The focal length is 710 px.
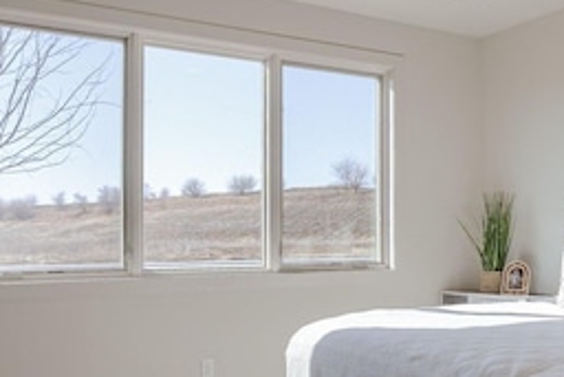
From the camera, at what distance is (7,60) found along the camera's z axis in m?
4.23

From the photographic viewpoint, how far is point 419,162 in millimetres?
5147

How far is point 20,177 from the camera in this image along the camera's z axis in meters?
4.20

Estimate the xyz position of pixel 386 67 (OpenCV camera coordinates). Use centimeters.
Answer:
(76, -85, 510)

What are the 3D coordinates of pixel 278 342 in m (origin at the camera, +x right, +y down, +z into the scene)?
(-0.01, 0.99, 4.57)

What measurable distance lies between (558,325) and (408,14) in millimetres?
2871

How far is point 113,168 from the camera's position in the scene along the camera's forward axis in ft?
14.4

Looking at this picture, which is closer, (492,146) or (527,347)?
(527,347)

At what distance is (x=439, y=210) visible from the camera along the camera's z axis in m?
5.19

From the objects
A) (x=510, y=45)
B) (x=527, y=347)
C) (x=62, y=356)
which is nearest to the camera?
(x=527, y=347)

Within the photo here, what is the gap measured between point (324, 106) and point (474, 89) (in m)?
1.26

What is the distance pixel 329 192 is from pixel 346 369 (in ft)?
8.25

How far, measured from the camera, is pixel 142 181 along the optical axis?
440cm

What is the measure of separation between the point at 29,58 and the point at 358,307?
2430 millimetres

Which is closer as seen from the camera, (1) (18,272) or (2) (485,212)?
(1) (18,272)

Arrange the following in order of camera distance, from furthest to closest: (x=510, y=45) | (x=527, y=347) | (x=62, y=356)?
(x=510, y=45) > (x=62, y=356) > (x=527, y=347)

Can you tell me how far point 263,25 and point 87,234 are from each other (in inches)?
65.4

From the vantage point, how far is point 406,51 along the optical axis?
203 inches

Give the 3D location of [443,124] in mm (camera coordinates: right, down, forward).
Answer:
(1219, -476, 5263)

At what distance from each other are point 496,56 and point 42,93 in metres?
3.09

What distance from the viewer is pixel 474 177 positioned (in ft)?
17.5

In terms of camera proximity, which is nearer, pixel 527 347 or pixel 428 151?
pixel 527 347

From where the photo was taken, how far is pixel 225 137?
470 centimetres
